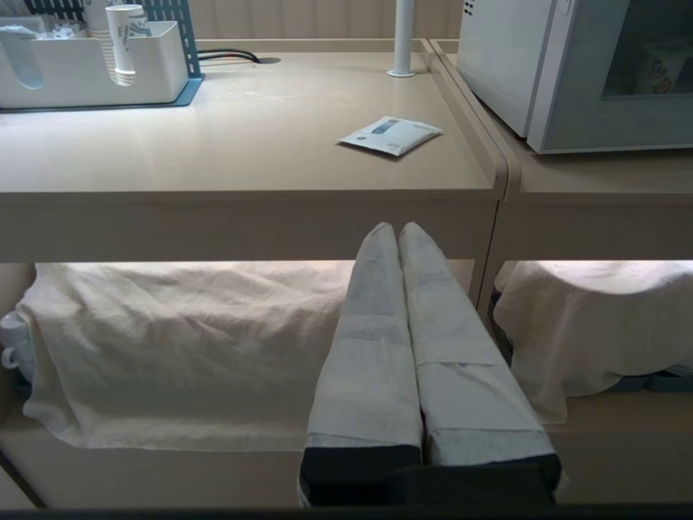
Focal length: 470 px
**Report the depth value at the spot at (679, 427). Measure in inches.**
approximately 33.2 in

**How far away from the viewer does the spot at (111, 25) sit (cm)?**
approximately 71.3 cm

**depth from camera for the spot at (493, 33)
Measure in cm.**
approximately 69.4 cm

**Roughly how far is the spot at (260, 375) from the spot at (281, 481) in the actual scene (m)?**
approximately 0.234 m

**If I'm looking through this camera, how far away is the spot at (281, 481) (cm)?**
approximately 90.7 cm

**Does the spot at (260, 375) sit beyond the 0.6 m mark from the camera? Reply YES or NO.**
YES

